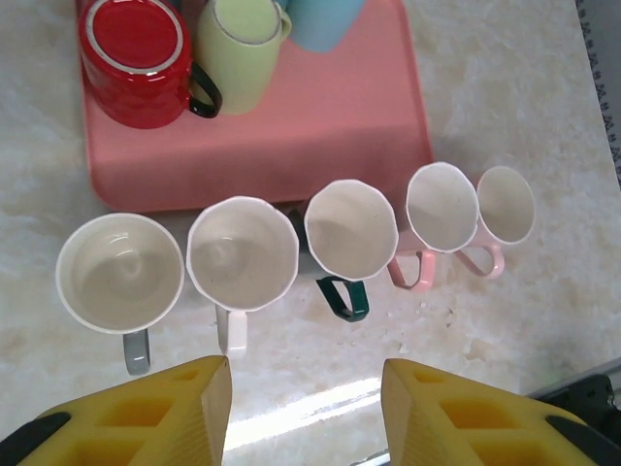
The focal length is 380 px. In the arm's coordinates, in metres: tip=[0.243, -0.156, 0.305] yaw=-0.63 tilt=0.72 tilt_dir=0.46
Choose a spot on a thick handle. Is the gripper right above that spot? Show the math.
Thick handle: at (206, 111)
Where the gripper would land: (190, 320)
Gap right in the image ≈ 0.000 m
Gap up in the image ≈ 0.202 m
Image right, in the arm's axes = (cos(yaw), sin(yaw)) = (cos(-0.63), sin(-0.63)) = (0.808, -0.589)
Image up, in the arm's axes = (-sin(yaw), cos(yaw)) = (0.589, 0.808)
Move = gap right · image right + gap up · image up = 0.000 · (0.808, -0.589) + 0.202 · (0.589, 0.808) = (0.119, 0.163) m
New position = tip + move = (0.243, -0.156) + (0.119, 0.163) = (0.362, 0.007) m
Length of the move = √(0.119² + 0.163²) = 0.202 m
Lined up (within 0.02 m)? 0.202 ≥ 0.02, so no
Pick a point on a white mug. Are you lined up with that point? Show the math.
White mug: at (243, 243)
Where the gripper would land: (190, 320)
Gap right in the image ≈ 0.045 m
Gap up in the image ≈ 0.075 m
Image right, in the arm's axes = (cos(yaw), sin(yaw)) = (cos(-0.63), sin(-0.63)) = (0.808, -0.589)
Image up, in the arm's axes = (-sin(yaw), cos(yaw)) = (0.589, 0.808)
Move = gap right · image right + gap up · image up = 0.045 · (0.808, -0.589) + 0.075 · (0.589, 0.808) = (0.081, 0.034) m
New position = tip + move = (0.243, -0.156) + (0.081, 0.034) = (0.324, -0.122) m
Length of the move = √(0.081² + 0.034²) = 0.088 m
Lined up (within 0.02 m)? 0.088 ≥ 0.02, so no
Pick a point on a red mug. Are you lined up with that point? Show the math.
Red mug: at (141, 68)
Where the gripper would land: (190, 320)
Gap right in the image ≈ -0.057 m
Gap up in the image ≈ 0.194 m
Image right, in the arm's axes = (cos(yaw), sin(yaw)) = (cos(-0.63), sin(-0.63)) = (0.808, -0.589)
Image up, in the arm's axes = (-sin(yaw), cos(yaw)) = (0.589, 0.808)
Move = gap right · image right + gap up · image up = -0.057 · (0.808, -0.589) + 0.194 · (0.589, 0.808) = (0.068, 0.190) m
New position = tip + move = (0.243, -0.156) + (0.068, 0.190) = (0.311, 0.034) m
Length of the move = √(0.068² + 0.190²) = 0.202 m
Lined up (within 0.02 m)? 0.202 ≥ 0.02, so no
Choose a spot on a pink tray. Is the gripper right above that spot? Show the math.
Pink tray: at (340, 114)
Where the gripper would land: (190, 320)
Gap right in the image ≈ 0.154 m
Gap up in the image ≈ 0.235 m
Image right, in the arm's axes = (cos(yaw), sin(yaw)) = (cos(-0.63), sin(-0.63)) = (0.808, -0.589)
Image up, in the arm's axes = (-sin(yaw), cos(yaw)) = (0.589, 0.808)
Move = gap right · image right + gap up · image up = 0.154 · (0.808, -0.589) + 0.235 · (0.589, 0.808) = (0.263, 0.099) m
New position = tip + move = (0.243, -0.156) + (0.263, 0.099) = (0.506, -0.057) m
Length of the move = √(0.263² + 0.099²) = 0.281 m
Lined up (within 0.02 m)? 0.281 ≥ 0.02, so no
